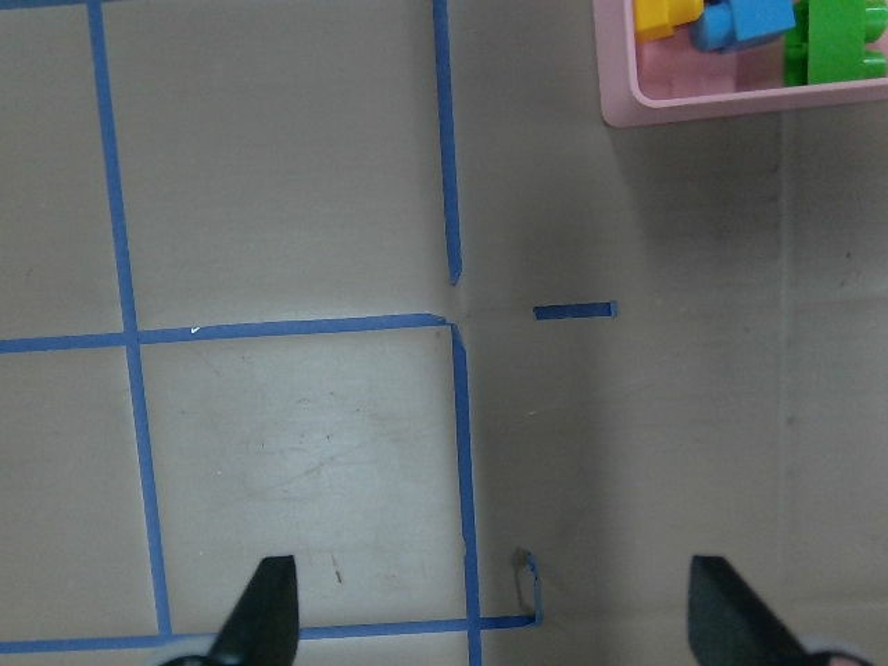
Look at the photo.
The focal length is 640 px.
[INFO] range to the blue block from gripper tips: 15.9 inches
